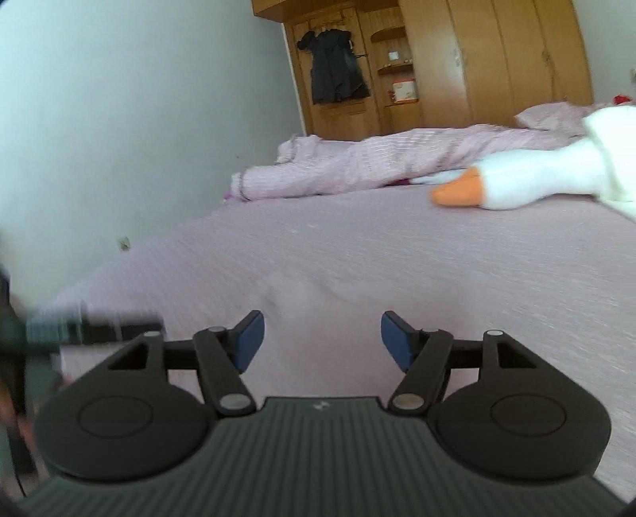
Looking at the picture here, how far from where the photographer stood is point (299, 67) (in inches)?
113.20

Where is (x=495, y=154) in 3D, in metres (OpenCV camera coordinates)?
(0.389, -0.214, 0.561)

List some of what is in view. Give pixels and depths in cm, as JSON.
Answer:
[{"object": "garment", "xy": [296, 296], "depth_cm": 41.2}]

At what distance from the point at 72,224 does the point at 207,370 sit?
176.5 centimetres

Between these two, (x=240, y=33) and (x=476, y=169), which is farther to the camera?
(x=240, y=33)

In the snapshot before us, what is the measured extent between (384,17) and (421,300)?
3137 mm

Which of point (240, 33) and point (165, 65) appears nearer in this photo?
point (165, 65)

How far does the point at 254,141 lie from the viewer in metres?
2.451

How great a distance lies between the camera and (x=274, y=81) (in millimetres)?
2634

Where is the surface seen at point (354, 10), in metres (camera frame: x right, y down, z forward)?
(0.333, -2.507, 2.354)

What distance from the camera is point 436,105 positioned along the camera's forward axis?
84.65 inches

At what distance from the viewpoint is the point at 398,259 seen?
1.510ft

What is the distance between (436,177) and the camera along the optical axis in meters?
0.830

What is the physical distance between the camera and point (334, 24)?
2521 mm

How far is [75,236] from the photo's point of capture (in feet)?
3.975

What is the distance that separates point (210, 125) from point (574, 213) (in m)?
2.274

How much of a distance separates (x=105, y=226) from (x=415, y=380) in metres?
1.861

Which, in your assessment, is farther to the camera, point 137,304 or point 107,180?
point 107,180
